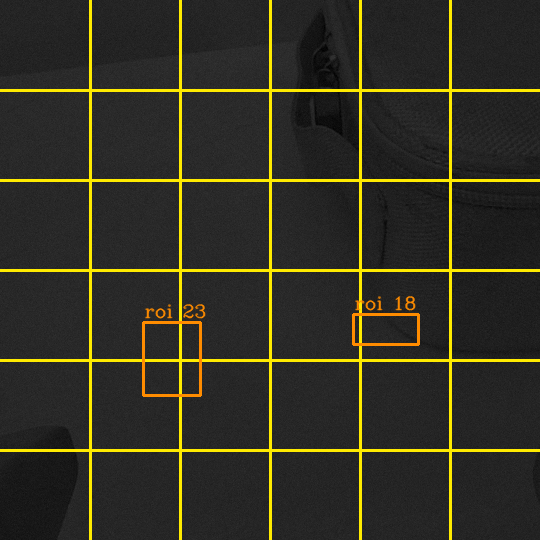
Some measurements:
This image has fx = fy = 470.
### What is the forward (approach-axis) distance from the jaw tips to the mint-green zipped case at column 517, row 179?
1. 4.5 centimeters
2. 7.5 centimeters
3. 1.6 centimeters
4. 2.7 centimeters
1.

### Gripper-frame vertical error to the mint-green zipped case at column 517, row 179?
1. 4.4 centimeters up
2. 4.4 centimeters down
1.

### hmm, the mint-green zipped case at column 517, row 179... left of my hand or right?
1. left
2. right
2.

